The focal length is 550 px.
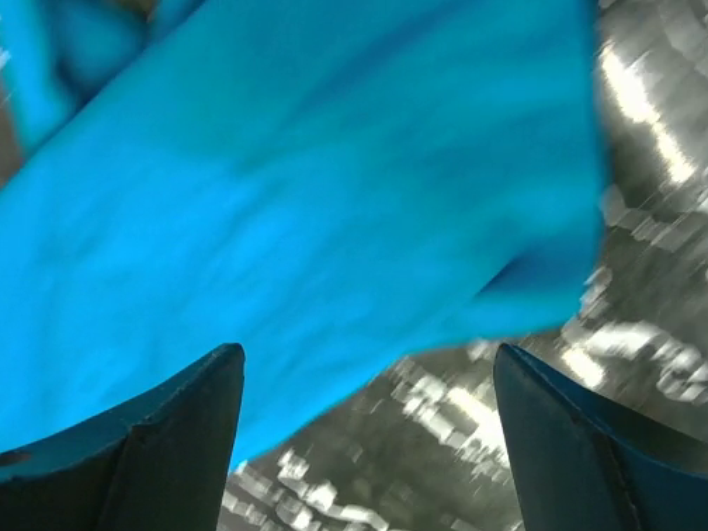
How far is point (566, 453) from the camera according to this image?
9.3 cm

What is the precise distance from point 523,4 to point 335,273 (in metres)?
0.117

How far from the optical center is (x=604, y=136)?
16.5cm

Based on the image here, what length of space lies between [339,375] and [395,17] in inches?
6.00

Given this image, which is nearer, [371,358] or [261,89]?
[261,89]

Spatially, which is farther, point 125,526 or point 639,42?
point 639,42

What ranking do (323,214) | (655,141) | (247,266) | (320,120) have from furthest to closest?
(247,266) → (323,214) → (320,120) → (655,141)

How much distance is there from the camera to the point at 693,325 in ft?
0.654

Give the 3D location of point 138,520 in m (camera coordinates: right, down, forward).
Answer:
(-0.033, 0.039, 0.084)

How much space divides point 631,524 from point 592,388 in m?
0.175

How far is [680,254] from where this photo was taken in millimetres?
183

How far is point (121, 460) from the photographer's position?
0.260 feet

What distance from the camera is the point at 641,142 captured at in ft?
0.536

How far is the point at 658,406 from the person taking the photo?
229 mm

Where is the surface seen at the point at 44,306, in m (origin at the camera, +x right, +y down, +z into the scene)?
(-0.149, 0.020, 0.268)

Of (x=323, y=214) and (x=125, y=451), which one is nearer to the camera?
(x=125, y=451)

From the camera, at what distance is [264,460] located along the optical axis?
33.2 cm

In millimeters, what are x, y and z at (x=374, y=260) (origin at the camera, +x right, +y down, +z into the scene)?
(8, -2, 213)

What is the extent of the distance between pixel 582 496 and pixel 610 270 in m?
0.125

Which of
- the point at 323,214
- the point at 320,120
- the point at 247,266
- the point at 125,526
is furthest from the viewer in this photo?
the point at 247,266

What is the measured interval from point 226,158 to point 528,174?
104mm

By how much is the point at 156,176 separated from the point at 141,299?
0.233ft

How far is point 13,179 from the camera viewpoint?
0.226m
